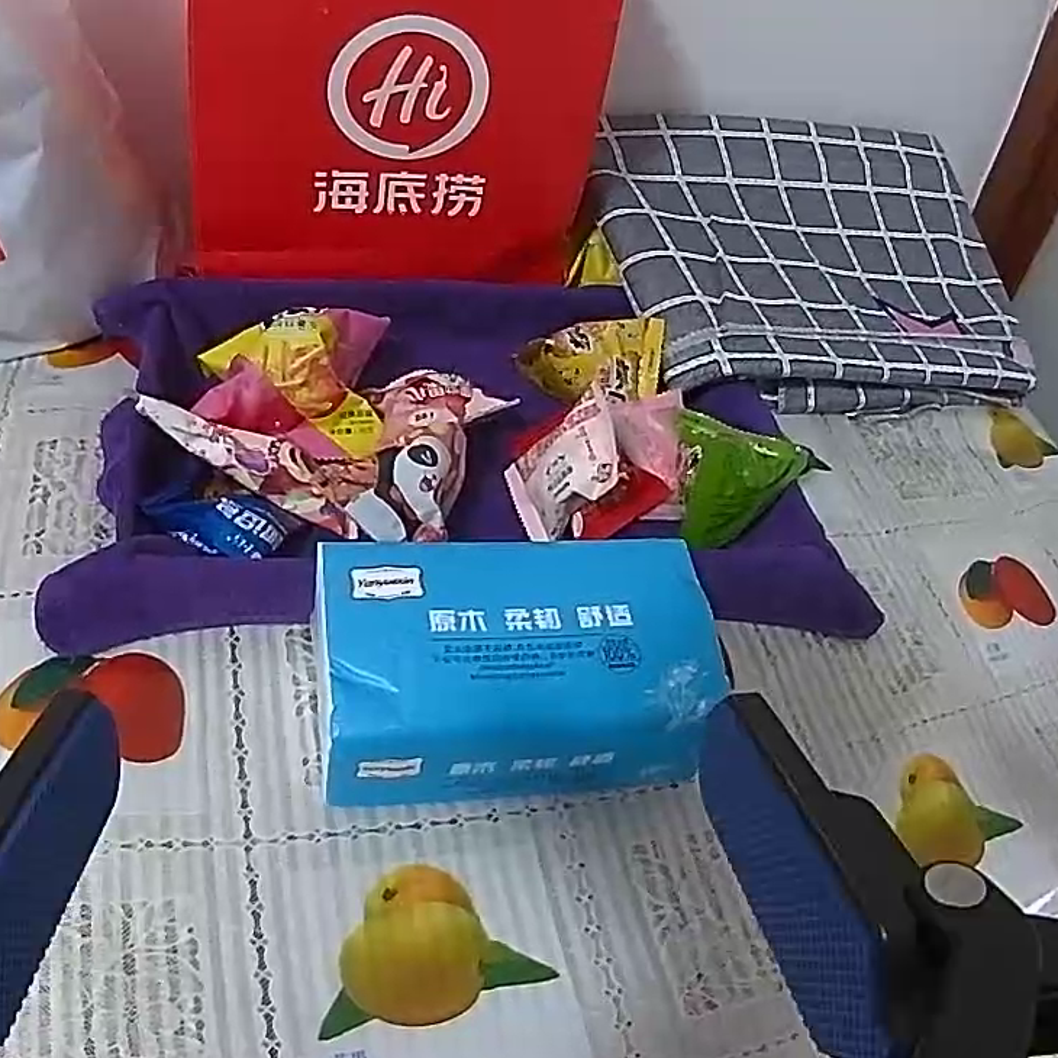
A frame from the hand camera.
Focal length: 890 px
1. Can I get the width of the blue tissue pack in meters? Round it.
0.10
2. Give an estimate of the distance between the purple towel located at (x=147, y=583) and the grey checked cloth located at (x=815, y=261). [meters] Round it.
0.48
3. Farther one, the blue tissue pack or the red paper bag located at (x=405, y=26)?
red paper bag
